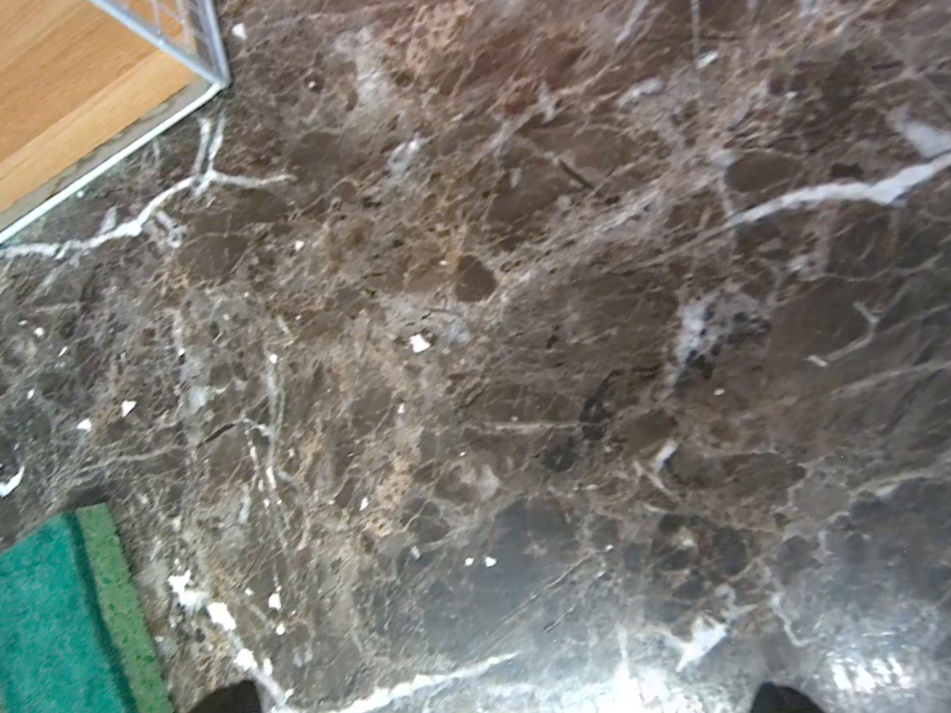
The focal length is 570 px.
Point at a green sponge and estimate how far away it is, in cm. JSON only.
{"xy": [56, 606], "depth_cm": 24.4}
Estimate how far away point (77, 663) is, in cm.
23.8
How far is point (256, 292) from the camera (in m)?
0.24
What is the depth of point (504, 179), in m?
0.21
